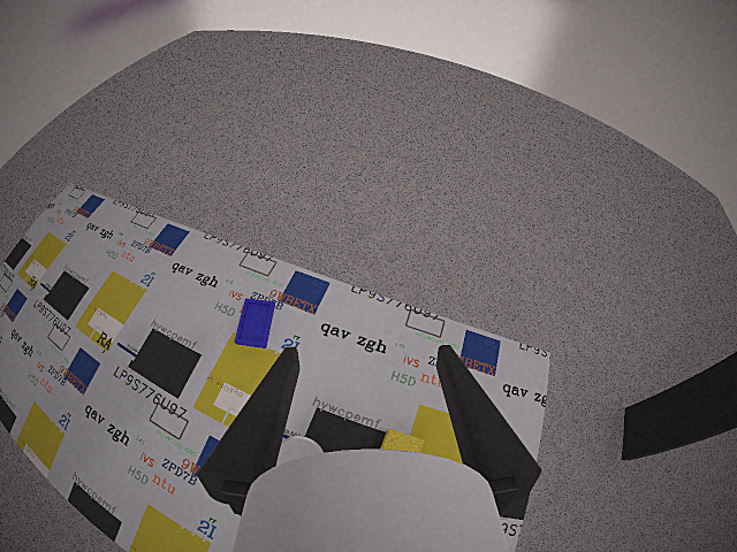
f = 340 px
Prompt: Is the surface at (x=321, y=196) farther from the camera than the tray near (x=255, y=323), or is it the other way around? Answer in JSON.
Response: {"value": "surface at (x=321, y=196)"}

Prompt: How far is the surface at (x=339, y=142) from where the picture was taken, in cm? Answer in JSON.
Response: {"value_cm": 231.7}

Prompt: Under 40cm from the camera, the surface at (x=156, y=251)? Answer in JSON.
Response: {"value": false}

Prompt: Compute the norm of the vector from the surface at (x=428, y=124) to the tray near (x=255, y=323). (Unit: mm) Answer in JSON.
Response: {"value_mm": 2503}

